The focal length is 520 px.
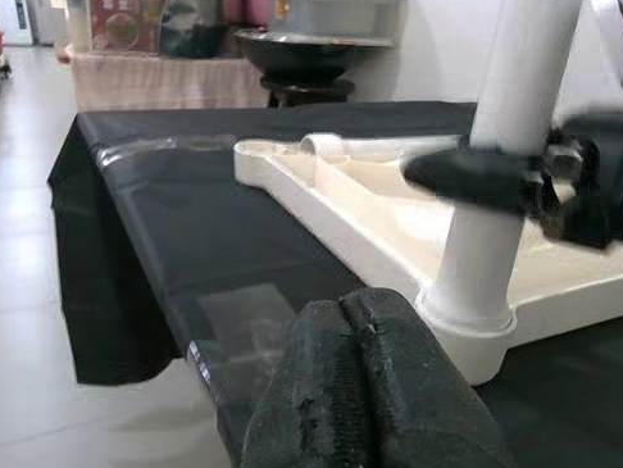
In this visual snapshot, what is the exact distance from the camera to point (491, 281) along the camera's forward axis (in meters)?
0.260

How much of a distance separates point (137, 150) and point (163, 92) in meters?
0.934

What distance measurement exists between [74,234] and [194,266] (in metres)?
0.566

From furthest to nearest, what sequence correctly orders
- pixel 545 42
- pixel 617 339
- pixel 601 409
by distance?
1. pixel 617 339
2. pixel 601 409
3. pixel 545 42

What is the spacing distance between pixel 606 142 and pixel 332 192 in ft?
0.906

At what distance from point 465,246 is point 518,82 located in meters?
0.079

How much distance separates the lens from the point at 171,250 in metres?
0.411

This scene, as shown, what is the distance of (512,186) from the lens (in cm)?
23.5

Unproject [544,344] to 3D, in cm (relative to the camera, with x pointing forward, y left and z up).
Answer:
(32.4, -14.7, -7.0)

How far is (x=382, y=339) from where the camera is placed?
7.4 cm

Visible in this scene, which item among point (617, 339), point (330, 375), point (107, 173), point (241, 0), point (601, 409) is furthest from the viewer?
point (241, 0)

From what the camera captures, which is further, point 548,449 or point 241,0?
point 241,0

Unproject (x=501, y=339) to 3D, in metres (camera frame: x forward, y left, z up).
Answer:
(0.270, -0.100, -0.055)

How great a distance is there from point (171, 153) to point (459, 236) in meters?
0.441

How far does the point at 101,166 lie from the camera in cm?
60.0

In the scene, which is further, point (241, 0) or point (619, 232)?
point (241, 0)

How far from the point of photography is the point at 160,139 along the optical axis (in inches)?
26.28

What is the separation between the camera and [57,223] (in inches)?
34.48

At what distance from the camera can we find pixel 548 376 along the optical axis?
0.972 ft

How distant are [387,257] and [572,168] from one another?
145mm

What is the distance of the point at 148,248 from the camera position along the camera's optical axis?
420 mm

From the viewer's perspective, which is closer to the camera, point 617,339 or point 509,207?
point 509,207

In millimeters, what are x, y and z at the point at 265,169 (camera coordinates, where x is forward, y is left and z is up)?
(534, 45, 65)
